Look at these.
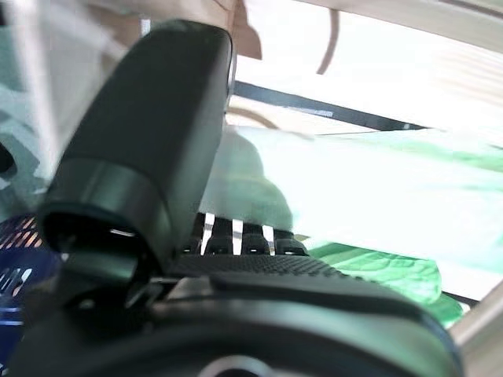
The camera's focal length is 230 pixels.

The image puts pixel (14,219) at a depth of 45 cm.
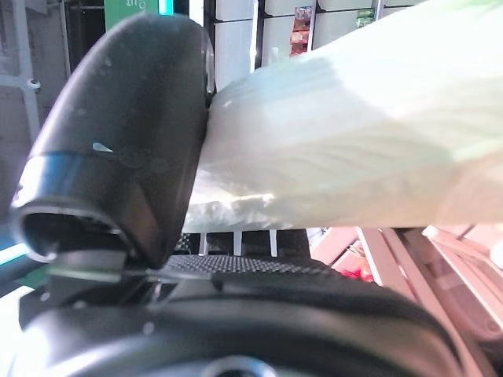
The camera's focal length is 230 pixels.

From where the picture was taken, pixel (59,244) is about 5 cm away.
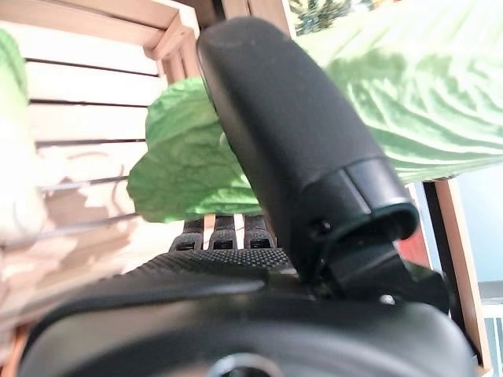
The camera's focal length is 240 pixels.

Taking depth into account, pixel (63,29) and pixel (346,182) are 50 cm apart.
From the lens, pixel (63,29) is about 36 cm away.
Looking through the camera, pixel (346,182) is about 5 cm away.
